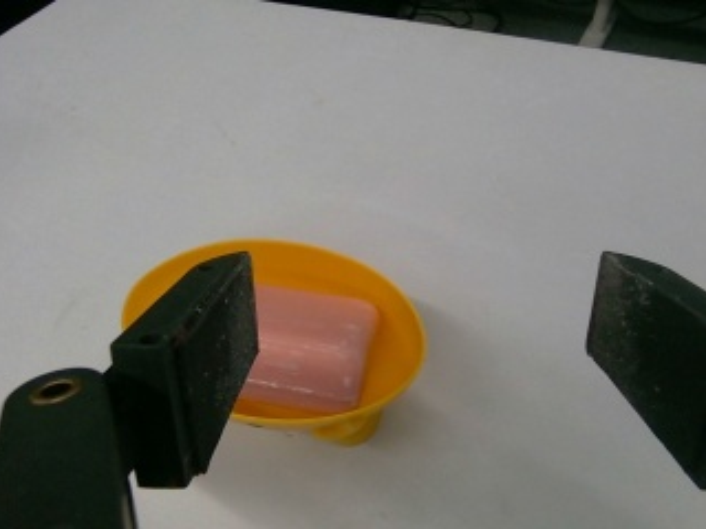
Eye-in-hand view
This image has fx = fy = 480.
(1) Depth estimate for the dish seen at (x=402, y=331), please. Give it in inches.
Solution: About 7.4 inches.
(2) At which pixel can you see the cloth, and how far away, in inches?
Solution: I can't see the cloth here.
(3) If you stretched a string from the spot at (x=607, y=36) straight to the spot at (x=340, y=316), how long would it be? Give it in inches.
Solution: It comes to 68.5 inches.
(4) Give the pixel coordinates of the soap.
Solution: (x=316, y=344)
